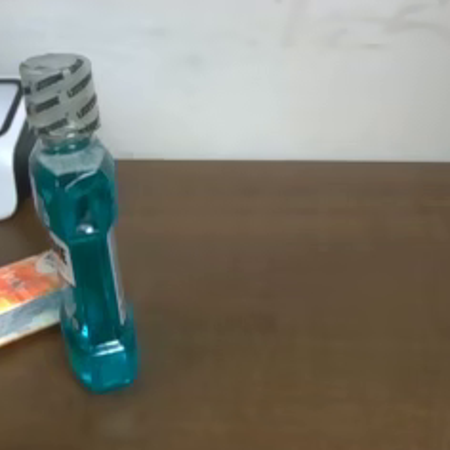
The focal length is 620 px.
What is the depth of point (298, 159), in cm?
63.6
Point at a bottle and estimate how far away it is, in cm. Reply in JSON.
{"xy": [71, 164], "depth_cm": 27.9}
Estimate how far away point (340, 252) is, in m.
0.47
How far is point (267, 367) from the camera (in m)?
0.36
